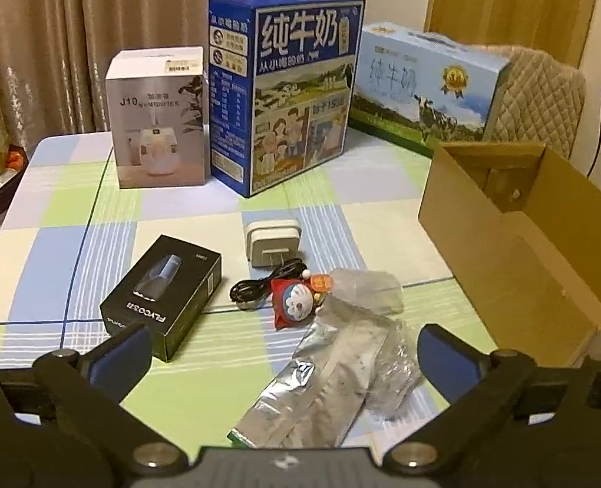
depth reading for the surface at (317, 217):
62.5 centimetres
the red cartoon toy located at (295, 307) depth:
45.4 centimetres
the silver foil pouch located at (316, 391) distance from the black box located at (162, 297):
18.0 centimetres
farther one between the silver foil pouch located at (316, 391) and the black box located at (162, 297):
The black box
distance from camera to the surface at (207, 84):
58.1 centimetres
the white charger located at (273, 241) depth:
50.0 centimetres
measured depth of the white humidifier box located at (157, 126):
57.6 centimetres
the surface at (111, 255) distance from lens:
52.3 centimetres
